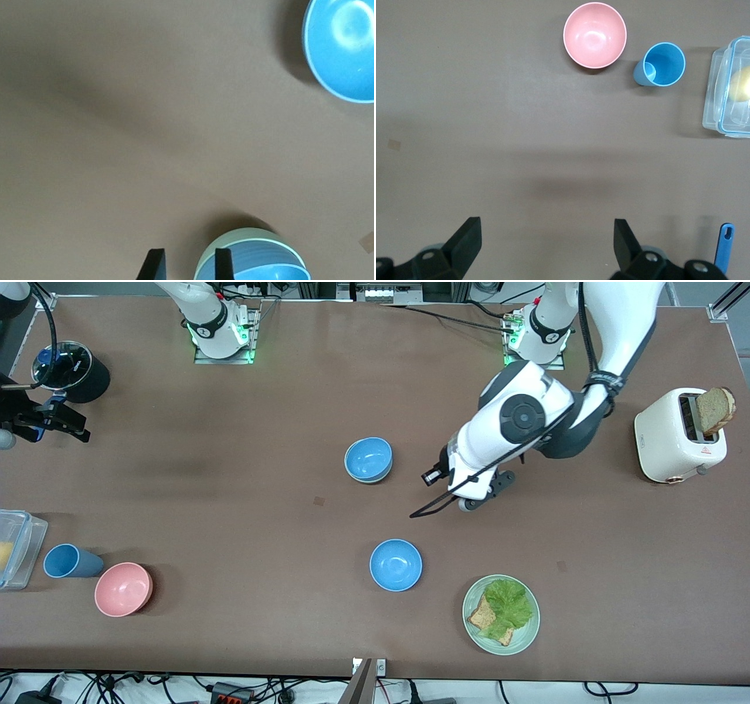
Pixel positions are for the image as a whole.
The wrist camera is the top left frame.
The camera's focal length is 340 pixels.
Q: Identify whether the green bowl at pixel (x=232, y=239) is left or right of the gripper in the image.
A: right
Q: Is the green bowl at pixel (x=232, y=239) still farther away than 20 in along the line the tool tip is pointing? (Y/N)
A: N
